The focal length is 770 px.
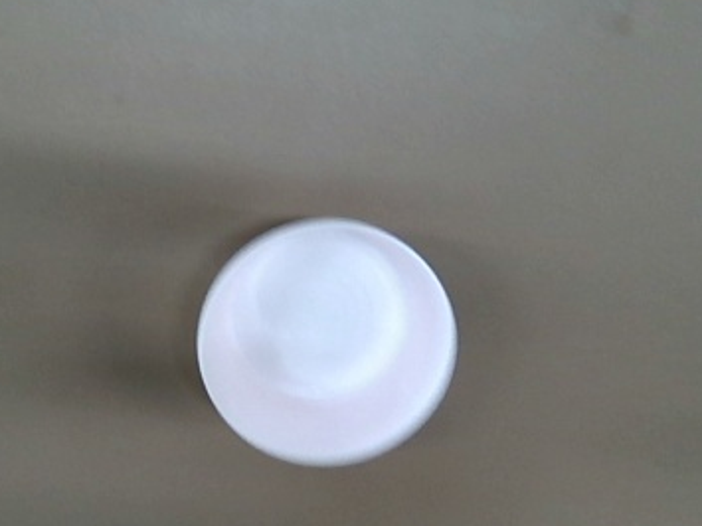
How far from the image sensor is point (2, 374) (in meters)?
0.38

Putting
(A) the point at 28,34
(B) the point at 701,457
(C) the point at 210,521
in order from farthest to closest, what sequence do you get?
(B) the point at 701,457 > (C) the point at 210,521 > (A) the point at 28,34

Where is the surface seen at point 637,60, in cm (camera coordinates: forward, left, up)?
(38.3, -13.2, 9.4)

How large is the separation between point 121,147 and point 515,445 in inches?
10.36

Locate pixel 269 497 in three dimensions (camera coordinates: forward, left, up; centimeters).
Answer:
(42.0, 4.5, -13.1)

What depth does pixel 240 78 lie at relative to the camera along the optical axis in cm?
35.6

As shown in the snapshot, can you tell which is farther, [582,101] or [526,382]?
[526,382]

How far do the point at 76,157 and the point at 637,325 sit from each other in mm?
299

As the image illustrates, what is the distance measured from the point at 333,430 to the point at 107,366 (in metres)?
0.12

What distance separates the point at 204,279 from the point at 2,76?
13.5 centimetres

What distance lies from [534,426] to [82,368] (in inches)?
9.68

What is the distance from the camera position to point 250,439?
384 mm

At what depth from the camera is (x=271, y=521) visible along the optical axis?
0.42 m

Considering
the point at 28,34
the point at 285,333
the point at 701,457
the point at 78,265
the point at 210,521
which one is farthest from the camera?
the point at 701,457

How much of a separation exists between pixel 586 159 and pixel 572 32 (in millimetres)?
60

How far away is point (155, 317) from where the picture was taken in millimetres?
381

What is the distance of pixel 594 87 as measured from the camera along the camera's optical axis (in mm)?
384

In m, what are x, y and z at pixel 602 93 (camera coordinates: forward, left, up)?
(0.385, -0.117, 0.079)

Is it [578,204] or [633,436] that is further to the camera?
[633,436]

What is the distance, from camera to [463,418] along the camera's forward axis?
423mm

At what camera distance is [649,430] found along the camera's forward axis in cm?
44.1

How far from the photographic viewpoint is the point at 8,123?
0.34 metres

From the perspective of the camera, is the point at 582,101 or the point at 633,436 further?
the point at 633,436
